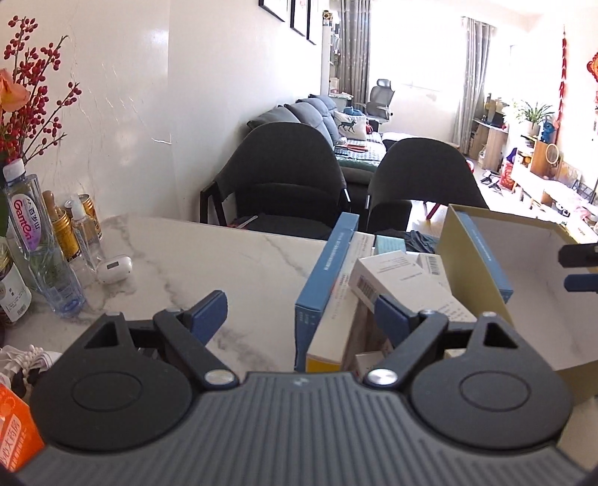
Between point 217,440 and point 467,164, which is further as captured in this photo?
point 467,164

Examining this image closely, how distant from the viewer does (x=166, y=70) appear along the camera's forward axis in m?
0.605

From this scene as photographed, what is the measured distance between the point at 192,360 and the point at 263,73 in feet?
5.138

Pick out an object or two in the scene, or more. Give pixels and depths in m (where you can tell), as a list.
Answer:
- cardboard box (467,254): 0.281 m
- orange carton (15,430)
- white box (404,284): 0.210 m
- white earbud case (114,267): 0.346 m
- marble table (224,262): 0.416 m

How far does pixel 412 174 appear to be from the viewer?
0.941 meters

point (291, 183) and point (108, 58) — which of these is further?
point (291, 183)

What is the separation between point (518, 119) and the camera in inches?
94.89

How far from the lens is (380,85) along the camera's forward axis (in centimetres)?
372.9

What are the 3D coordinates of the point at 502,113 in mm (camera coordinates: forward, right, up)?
(3248, 3183, 1862)

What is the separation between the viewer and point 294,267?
41.3cm

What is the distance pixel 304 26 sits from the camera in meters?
1.960

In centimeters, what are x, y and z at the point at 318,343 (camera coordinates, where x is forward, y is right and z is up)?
(19.0, 1.3, -8.1)

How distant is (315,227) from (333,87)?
11.238ft

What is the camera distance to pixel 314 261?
0.427 metres

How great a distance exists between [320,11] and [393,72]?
171.7 centimetres

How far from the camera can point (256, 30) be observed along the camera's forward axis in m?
1.109

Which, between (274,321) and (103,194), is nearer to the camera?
(274,321)

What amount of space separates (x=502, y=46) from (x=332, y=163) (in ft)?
14.754
